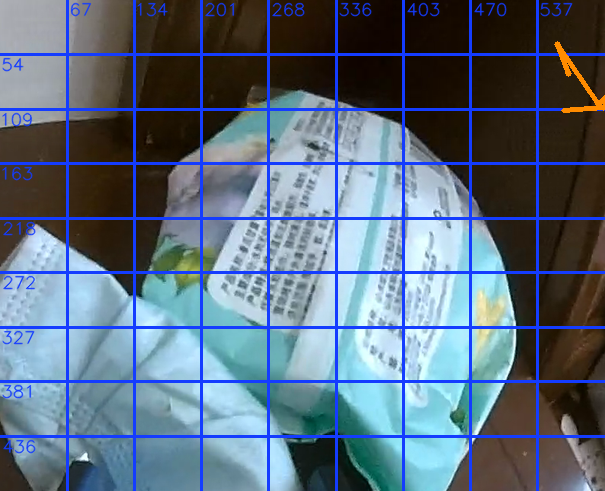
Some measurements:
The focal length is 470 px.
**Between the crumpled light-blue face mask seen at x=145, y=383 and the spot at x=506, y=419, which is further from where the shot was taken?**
spot at x=506, y=419

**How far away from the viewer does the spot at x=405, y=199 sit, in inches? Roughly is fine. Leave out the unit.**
7

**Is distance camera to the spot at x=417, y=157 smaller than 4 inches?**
No.

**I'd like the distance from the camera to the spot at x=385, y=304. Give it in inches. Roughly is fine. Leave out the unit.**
5

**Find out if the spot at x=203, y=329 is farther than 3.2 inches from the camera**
Yes.

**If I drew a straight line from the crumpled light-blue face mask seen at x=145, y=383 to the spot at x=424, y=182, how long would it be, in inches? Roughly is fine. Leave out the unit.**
6

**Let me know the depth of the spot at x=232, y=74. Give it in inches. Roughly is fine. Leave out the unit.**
9

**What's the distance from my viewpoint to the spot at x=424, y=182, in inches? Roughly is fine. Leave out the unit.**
8

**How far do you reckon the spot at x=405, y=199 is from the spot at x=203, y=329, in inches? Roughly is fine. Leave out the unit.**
4

